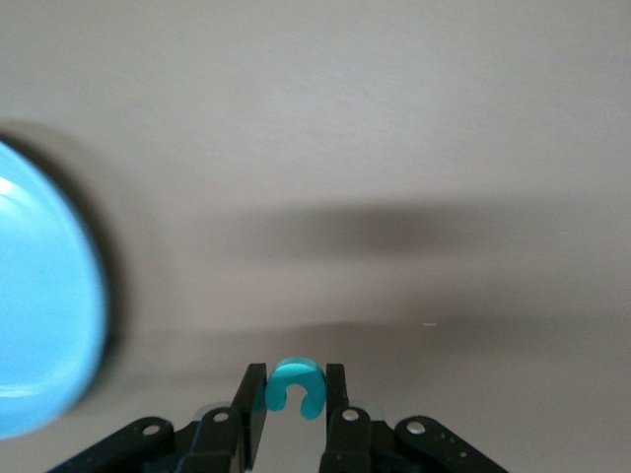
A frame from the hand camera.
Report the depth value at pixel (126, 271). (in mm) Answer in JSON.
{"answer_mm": 234}

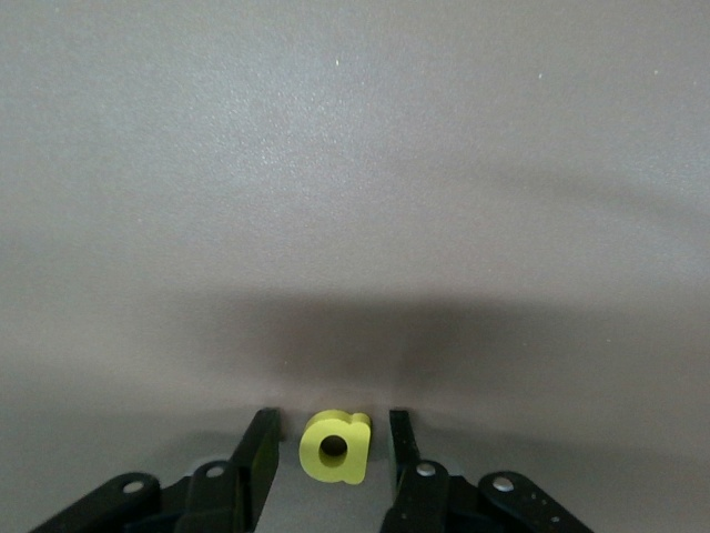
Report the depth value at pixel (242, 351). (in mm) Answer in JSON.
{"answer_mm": 156}

